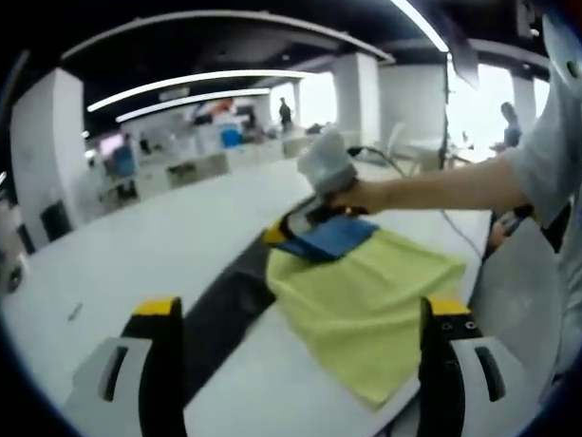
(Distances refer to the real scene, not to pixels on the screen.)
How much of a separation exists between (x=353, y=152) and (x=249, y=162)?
237.9cm

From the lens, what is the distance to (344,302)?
0.30 metres

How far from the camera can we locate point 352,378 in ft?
0.61

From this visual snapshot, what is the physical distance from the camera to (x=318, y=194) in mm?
266

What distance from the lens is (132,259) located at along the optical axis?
429 millimetres

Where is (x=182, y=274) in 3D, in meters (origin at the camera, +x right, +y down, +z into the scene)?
(-0.239, 0.122, 0.388)

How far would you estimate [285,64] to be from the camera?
13.625 ft

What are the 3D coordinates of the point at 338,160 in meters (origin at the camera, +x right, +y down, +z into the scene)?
(0.060, -0.075, 0.246)

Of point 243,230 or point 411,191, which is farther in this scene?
point 243,230

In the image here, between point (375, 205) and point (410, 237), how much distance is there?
0.858 feet

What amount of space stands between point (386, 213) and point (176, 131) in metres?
6.71

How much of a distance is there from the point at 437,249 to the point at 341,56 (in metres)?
5.13

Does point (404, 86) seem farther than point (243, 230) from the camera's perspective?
Yes

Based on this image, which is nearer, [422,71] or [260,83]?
[422,71]

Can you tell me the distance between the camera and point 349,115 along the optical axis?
417.0cm

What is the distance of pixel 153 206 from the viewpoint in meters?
0.77

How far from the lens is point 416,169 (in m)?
2.14

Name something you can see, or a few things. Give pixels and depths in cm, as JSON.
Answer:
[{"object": "yellow-green cloth garment", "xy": [367, 301], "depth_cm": 29.5}, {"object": "white table", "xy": [150, 258], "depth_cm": 43.7}]
